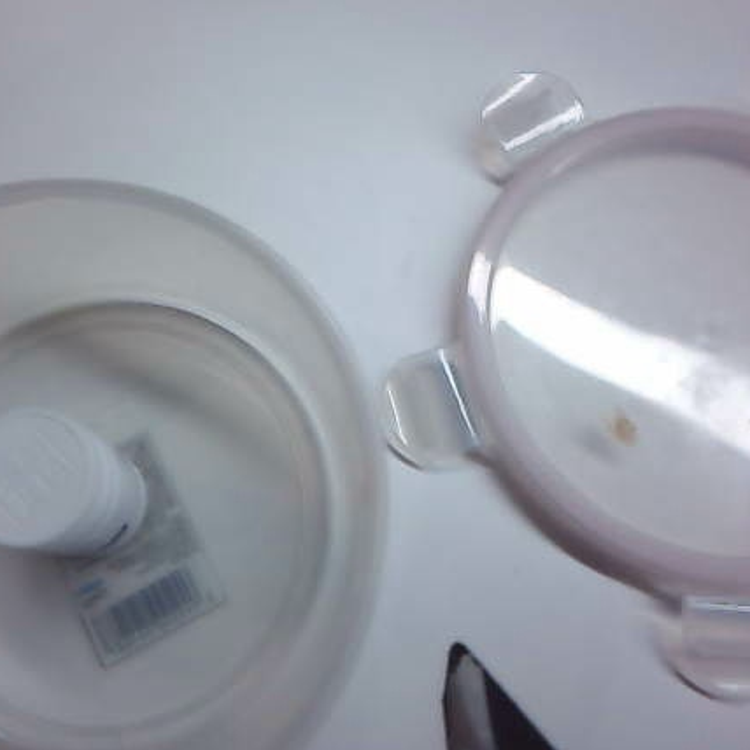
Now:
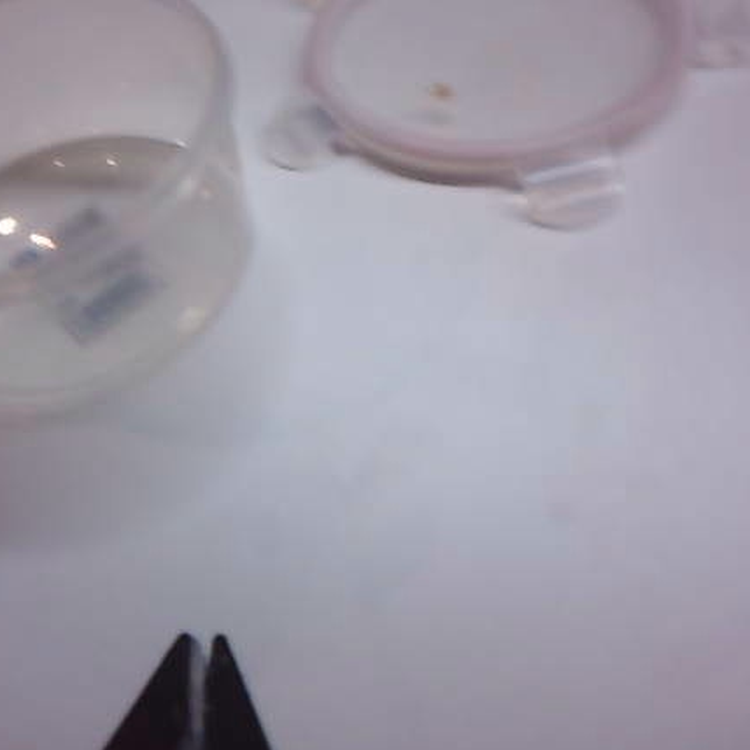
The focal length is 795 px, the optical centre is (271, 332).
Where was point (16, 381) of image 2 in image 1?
[16, 695]
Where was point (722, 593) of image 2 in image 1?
out of view
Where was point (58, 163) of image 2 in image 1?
[110, 329]
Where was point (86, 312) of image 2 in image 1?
[114, 614]
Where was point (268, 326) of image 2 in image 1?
[331, 721]
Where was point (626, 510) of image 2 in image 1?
out of view
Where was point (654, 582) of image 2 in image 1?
out of view
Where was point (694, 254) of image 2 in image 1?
out of view
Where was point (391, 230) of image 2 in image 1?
[507, 619]
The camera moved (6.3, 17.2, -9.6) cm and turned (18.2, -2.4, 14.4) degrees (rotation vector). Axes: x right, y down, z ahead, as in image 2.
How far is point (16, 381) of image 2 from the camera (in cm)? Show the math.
In image 1: (16, 695)
Lens distortion: small
Corrected for the turn = (16, 695) rotated by (-18.2, 2.4, -14.4) degrees = (151, 1125)
Disparity in y = 1125 − 381 = 744 px
Pixels from centre = 1125 − 332 = 793 px
Depth = (focal length × move down − pixels from centre × move ahead) ÷ disparity = (795 × 17.2 − 793 × (-9.6)) ÷ 744 = (13674 − (-7612.8)) ÷ 744 = 21286.8 ÷ 744 = 28.6 cm
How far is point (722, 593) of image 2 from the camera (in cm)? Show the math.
In image 1: out of view, so can't triangulate
Depth by eye ≈ 20.4 cm
